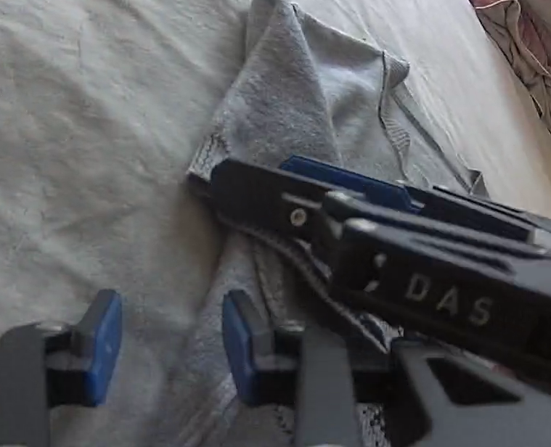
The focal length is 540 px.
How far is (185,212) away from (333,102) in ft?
0.472

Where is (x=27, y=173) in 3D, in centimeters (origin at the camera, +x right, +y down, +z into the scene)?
(-7.4, -1.4, 15.2)

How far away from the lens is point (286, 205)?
0.546ft

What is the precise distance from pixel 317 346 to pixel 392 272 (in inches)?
1.26

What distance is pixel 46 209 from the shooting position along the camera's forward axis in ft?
0.501

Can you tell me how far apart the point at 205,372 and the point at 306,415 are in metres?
0.105

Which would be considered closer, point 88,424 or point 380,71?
point 88,424

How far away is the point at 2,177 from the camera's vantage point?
144 millimetres

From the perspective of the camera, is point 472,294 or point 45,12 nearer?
point 472,294

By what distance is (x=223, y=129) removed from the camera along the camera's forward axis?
0.218m

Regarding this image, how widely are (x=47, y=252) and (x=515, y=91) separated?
94.4cm

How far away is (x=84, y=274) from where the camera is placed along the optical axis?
15.6 cm

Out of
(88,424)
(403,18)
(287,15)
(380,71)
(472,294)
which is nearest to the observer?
(472,294)

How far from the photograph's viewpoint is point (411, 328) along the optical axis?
12.1cm

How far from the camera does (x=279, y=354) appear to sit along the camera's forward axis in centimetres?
10.7

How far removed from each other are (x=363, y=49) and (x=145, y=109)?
0.210 meters

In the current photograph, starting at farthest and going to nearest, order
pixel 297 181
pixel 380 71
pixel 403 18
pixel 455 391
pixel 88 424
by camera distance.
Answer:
pixel 403 18 > pixel 380 71 > pixel 297 181 > pixel 88 424 > pixel 455 391

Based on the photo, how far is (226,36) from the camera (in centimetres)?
26.1

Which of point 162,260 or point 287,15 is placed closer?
point 162,260

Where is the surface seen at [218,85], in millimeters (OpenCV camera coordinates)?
(-25, -62, 240)

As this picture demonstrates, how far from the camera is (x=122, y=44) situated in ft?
0.662

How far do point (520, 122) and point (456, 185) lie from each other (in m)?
0.463

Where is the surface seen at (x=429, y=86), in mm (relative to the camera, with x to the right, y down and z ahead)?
(152, -127, 498)
